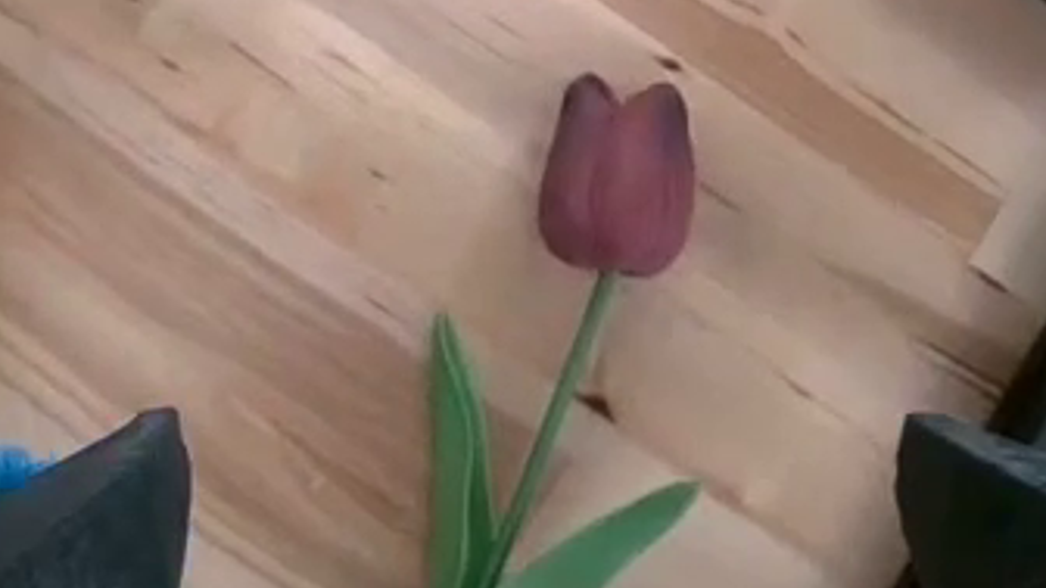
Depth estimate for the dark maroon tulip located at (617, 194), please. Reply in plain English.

The dark maroon tulip located at (617, 194) appears at a camera distance of 22.7 cm.

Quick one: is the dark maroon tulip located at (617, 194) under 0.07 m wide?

Yes

